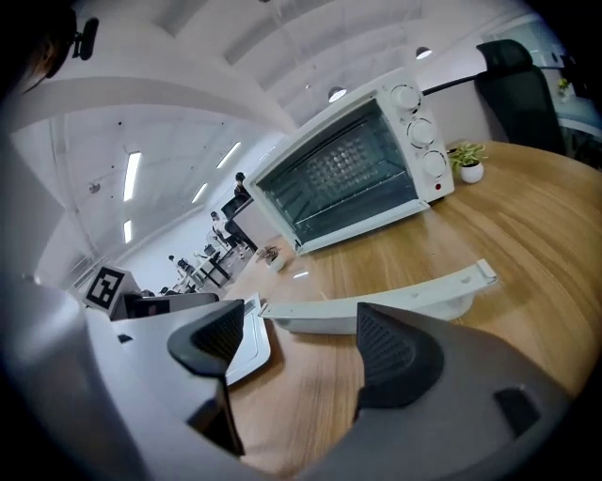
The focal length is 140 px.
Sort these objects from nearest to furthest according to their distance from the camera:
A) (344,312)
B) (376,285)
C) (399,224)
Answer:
(344,312)
(376,285)
(399,224)

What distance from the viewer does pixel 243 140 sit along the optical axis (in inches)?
157.07

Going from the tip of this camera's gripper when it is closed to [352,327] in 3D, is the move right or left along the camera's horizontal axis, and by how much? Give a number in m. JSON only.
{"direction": "right", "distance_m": 0.070}

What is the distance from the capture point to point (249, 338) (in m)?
0.261

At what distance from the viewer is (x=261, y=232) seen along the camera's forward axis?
0.799 meters

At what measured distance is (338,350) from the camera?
5.98 inches

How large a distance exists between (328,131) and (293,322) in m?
0.350

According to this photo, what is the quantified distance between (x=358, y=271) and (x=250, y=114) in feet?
8.194

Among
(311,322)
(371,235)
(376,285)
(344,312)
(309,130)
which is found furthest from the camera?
(371,235)

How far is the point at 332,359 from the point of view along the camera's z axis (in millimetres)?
146

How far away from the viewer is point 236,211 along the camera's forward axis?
781mm

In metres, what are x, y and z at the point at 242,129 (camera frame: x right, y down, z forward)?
(-1.826, -3.317, 3.673)

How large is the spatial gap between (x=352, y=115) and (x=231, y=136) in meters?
5.103

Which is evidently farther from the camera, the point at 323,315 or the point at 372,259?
the point at 372,259

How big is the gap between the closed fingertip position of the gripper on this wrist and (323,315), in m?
0.079

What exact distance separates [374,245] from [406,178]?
0.159 metres

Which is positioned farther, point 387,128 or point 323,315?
point 387,128

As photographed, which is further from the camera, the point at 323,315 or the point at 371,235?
the point at 371,235

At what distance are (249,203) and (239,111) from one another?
1715 millimetres

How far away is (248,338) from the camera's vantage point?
262 mm

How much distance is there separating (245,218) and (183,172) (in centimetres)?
479.1

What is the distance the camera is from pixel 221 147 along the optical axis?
3.877m

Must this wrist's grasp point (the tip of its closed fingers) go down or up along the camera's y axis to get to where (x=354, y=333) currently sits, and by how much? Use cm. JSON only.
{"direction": "down", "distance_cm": 7.6}

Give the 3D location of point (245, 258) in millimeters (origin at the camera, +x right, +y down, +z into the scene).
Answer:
(-1492, 675, 3719)

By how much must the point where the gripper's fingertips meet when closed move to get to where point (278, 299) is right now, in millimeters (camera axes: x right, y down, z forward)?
(-45, 104, 215)

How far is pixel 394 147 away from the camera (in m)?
0.222

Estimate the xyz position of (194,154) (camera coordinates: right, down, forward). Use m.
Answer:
(-3.152, -2.378, 3.298)
